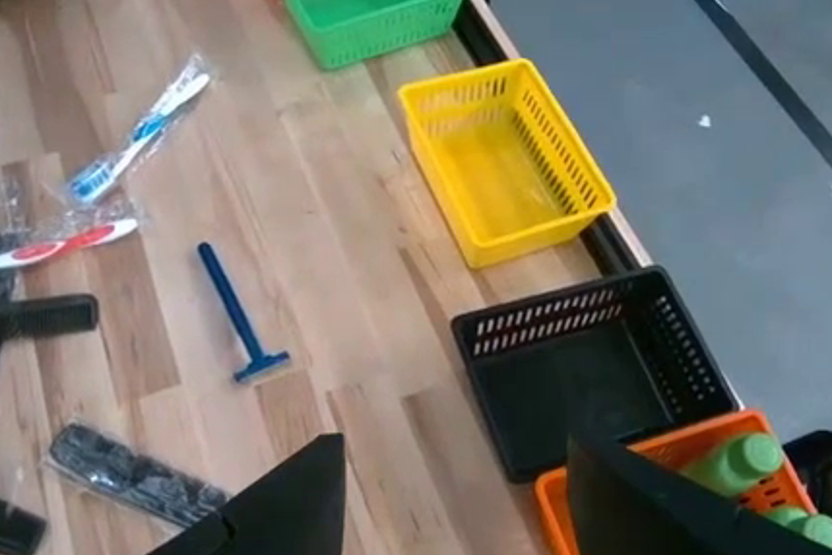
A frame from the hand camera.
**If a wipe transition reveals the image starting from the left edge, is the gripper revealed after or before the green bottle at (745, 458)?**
before

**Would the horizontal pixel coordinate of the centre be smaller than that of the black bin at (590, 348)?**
yes

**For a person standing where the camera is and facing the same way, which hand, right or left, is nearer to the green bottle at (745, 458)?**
right

